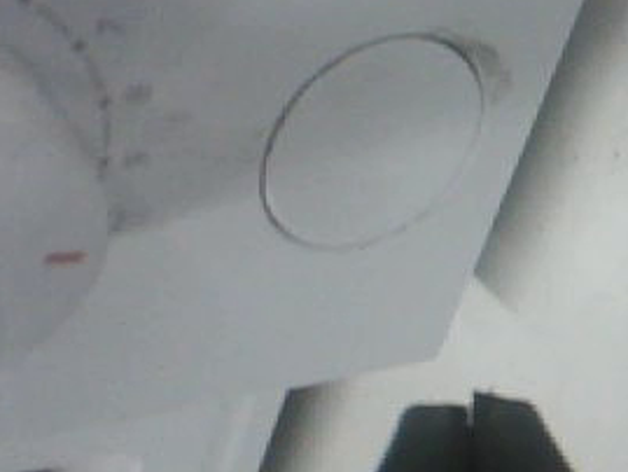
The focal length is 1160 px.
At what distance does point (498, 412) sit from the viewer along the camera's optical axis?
0.113m

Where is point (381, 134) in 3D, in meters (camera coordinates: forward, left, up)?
(0.163, -0.009, 0.014)

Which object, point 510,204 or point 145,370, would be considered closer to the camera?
point 145,370

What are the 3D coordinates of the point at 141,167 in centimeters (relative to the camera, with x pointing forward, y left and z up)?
(14.7, 2.1, 0.9)

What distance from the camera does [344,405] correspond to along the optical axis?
0.845ft

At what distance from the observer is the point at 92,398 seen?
16.9 centimetres

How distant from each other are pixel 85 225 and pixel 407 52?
0.168ft

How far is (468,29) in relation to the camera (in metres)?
0.159

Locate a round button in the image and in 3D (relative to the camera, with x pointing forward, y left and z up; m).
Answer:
(374, 139), at (0.163, -0.008, 0.014)

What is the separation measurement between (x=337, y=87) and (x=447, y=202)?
0.034 m

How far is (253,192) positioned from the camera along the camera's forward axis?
0.158 metres

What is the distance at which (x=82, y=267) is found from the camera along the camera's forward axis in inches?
5.22

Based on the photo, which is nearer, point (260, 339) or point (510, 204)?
point (260, 339)

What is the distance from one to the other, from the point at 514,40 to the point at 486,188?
0.088ft

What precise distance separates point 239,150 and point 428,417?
0.054 m

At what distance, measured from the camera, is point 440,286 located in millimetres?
192

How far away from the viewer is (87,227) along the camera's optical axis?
0.130 metres
